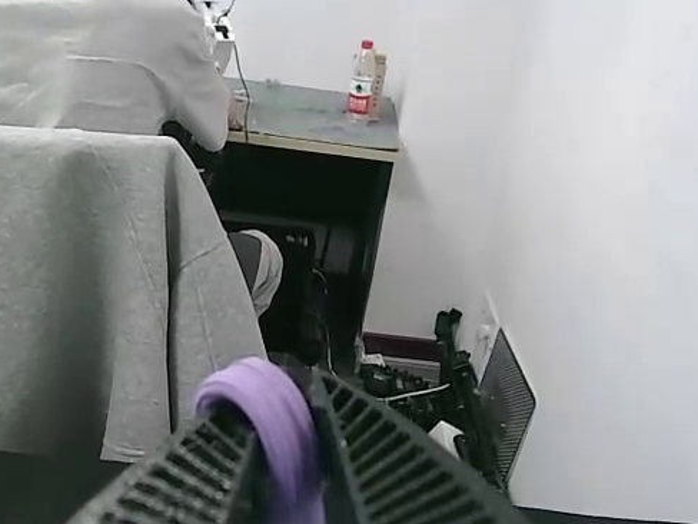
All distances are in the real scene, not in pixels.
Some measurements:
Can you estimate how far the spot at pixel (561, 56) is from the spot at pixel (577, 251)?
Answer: Around 0.46 meters
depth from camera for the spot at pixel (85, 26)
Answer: Around 0.84 meters
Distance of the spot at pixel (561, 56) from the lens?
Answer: Around 1.36 meters
